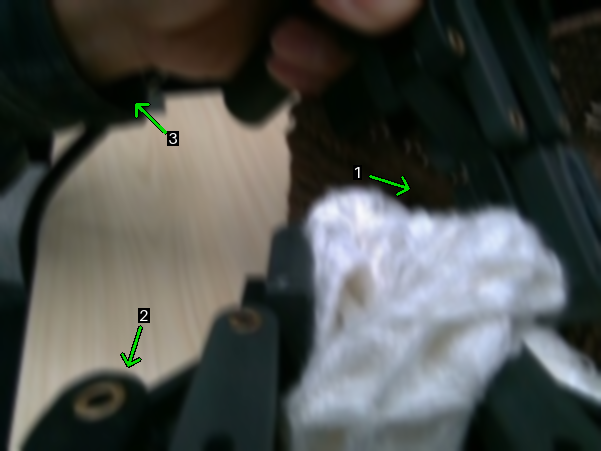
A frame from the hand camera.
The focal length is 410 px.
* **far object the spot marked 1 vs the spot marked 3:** spot marked 3
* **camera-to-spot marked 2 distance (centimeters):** 19.7
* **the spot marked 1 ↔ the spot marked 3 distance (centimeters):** 14.1
